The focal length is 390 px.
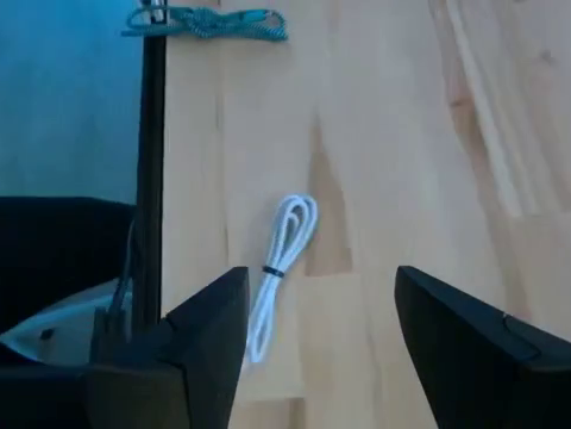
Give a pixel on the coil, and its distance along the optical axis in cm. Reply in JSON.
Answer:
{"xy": [278, 265], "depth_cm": 24.2}

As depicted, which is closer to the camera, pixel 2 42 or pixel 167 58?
pixel 167 58

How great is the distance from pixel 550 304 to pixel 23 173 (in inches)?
63.53

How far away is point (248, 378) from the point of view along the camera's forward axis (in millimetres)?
236

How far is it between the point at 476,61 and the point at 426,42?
37 millimetres

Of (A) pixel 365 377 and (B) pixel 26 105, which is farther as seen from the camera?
(B) pixel 26 105

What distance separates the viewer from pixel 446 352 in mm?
77

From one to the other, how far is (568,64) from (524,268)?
0.137 metres

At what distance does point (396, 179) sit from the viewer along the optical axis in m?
0.248

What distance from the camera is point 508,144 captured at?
23.6 cm

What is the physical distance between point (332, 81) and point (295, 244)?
125 millimetres

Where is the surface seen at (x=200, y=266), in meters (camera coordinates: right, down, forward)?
(-0.058, 0.036, 0.266)

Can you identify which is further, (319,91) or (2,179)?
(2,179)

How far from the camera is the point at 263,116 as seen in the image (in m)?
0.288

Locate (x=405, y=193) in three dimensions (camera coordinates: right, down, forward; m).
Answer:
(0.076, -0.013, 0.244)

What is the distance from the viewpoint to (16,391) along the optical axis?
0.036m

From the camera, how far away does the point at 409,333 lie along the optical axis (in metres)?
0.094

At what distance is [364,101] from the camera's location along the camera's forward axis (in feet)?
0.888
